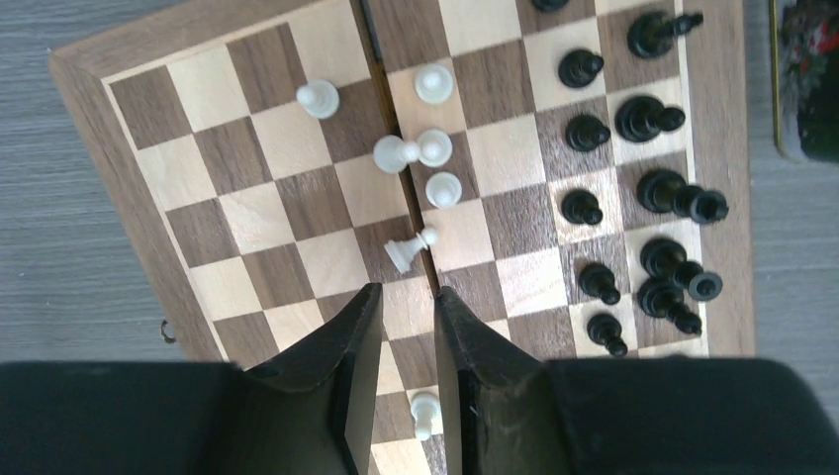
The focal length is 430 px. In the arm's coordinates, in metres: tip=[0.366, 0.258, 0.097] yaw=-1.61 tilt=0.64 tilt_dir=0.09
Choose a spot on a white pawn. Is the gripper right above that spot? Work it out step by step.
White pawn: at (403, 249)
Going straight down, the gripper lands at: (417, 259)
Error right in the image ≈ -0.006 m
Error up in the image ≈ 0.004 m
Image right, in the arm's axes = (cos(yaw), sin(yaw)) = (cos(-1.61), sin(-1.61)) = (-0.039, -0.999)
Image up, in the arm's axes = (-sin(yaw), cos(yaw)) = (0.999, -0.039)
Move = error right * image right + error up * image up = -0.006 * (-0.039, -0.999) + 0.004 * (0.999, -0.039) = (0.004, 0.006) m
New position = tip + move = (0.366, 0.258) + (0.004, 0.006) = (0.370, 0.264) m
Length of the move = sqrt(0.004^2 + 0.006^2) = 0.007 m
Lined up (within 0.02 m)? 0.007 < 0.02, so yes
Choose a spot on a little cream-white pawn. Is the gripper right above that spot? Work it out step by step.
Little cream-white pawn: at (394, 152)
Going straight down, the gripper lands at: (417, 259)
Error right in the image ≈ -0.010 m
Error up in the image ≈ 0.047 m
Image right, in the arm's axes = (cos(yaw), sin(yaw)) = (cos(-1.61), sin(-1.61)) = (-0.039, -0.999)
Image up, in the arm's axes = (-sin(yaw), cos(yaw)) = (0.999, -0.039)
Move = error right * image right + error up * image up = -0.010 * (-0.039, -0.999) + 0.047 * (0.999, -0.039) = (0.047, 0.008) m
New position = tip + move = (0.366, 0.258) + (0.047, 0.008) = (0.413, 0.266) m
Length of the move = sqrt(0.047^2 + 0.008^2) = 0.048 m
Lined up (within 0.02 m)? 0.048 >= 0.02, so no
